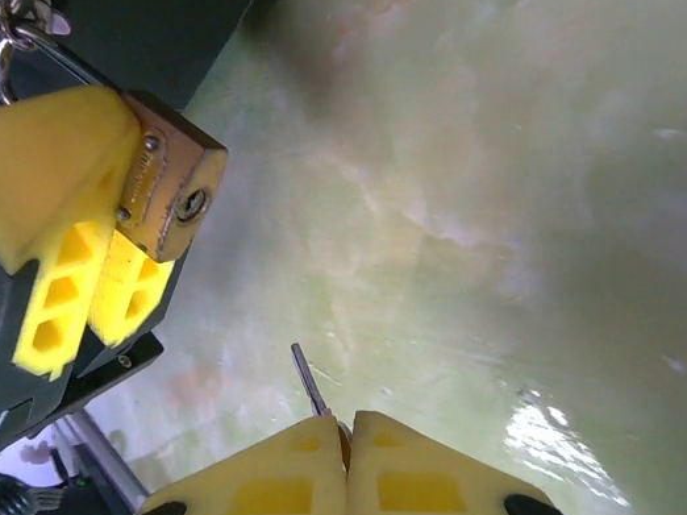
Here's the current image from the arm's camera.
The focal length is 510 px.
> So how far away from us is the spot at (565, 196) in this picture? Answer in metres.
Approx. 0.091 m
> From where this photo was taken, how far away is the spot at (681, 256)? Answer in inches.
Approx. 3.0 in
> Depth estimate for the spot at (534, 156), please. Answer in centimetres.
Approx. 9.4 cm
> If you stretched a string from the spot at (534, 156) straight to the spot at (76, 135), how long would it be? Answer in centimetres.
Approx. 9.0 cm
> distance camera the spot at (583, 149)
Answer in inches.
Approx. 3.4 in
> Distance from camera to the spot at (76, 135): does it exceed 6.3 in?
No
